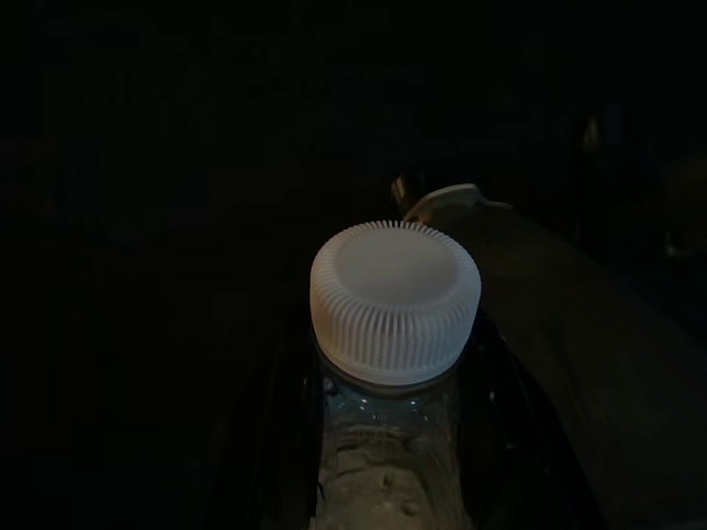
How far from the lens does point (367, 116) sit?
537mm

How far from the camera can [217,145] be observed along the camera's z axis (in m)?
0.527

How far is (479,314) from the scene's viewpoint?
8.4cm

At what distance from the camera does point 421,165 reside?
0.545 metres

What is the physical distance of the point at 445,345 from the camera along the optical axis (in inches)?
2.85

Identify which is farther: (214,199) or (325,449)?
(214,199)

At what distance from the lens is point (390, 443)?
7.9 cm

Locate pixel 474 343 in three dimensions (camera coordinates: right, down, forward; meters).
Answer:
(0.020, 0.014, 0.077)

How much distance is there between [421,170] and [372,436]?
1.605ft

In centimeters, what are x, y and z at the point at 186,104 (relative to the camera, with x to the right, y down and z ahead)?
(-19.9, -18.6, 52.1)

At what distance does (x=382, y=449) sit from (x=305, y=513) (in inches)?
0.65

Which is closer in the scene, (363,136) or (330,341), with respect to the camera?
(330,341)

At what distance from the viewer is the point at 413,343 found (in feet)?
0.230

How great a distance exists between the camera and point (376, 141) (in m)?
0.540

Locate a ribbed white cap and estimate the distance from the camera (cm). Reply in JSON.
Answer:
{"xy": [394, 297], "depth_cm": 7.2}

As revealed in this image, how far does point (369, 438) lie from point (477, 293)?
1.25 inches

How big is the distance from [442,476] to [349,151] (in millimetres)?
489

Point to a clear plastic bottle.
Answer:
[388,443]
